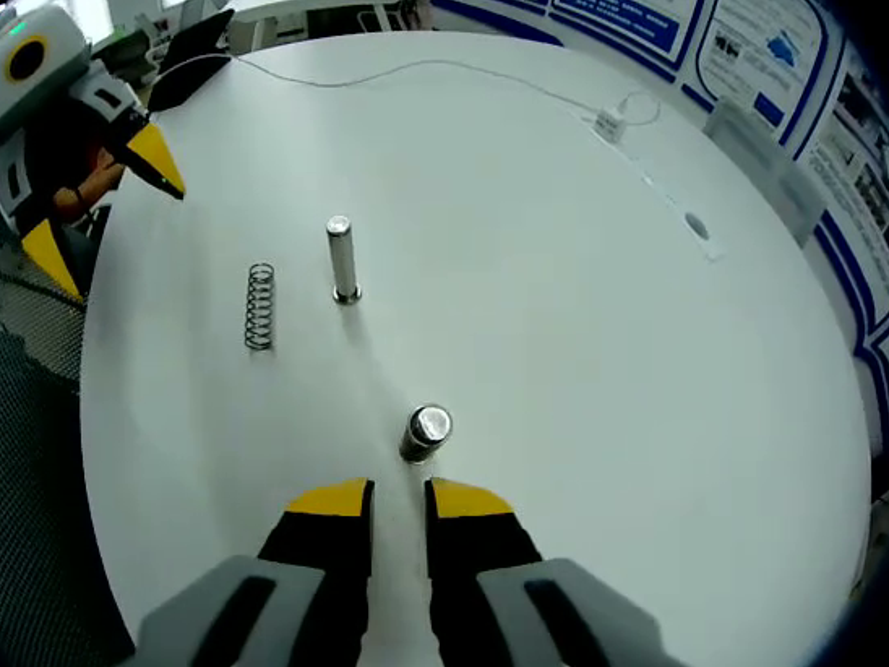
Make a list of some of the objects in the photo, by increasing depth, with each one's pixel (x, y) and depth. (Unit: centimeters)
- metal cylinder: [429, 426]; 10.7 cm
- metal cylinder: [346, 291]; 18.9 cm
- metal spring: [260, 294]; 19.6 cm
- white power adapter: [610, 124]; 31.9 cm

